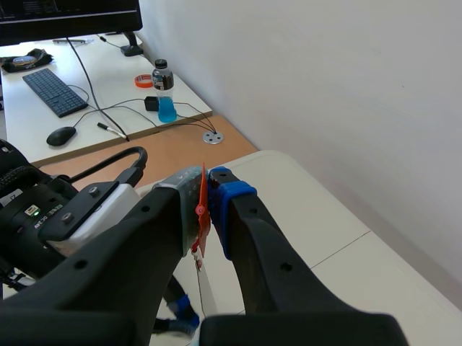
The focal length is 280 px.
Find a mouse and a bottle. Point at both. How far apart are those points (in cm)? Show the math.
Mouse: at (60, 137), depth: about 92.7 cm
Bottle: at (162, 76), depth: about 92.8 cm
Offset across the image: about 39.6 cm
Depth offset = 92.8 - 92.7 = 0.1 cm
Total distance = sqrt(offset across the image^2 + depth offset^2) = sqrt(39.6^2 + 0.1^2) = 39.6 cm
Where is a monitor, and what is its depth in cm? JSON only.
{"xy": [27, 21], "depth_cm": 105.9}
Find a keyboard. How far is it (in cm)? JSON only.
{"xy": [65, 102], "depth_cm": 108.3}
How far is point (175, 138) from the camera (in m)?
1.006
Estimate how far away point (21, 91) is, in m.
1.151
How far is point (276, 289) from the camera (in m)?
0.060
